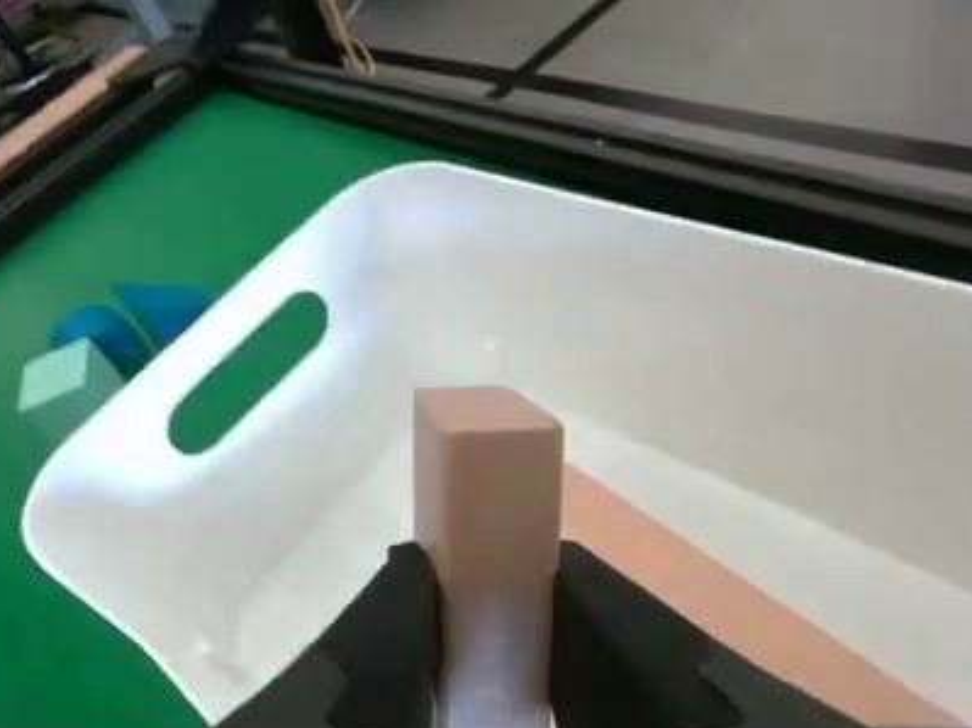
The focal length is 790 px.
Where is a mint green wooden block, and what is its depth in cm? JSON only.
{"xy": [69, 385], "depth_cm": 29.4}
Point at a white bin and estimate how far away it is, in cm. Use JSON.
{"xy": [892, 429], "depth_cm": 15.6}
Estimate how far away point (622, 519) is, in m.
0.19
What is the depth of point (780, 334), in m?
0.16
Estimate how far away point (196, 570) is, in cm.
20.8
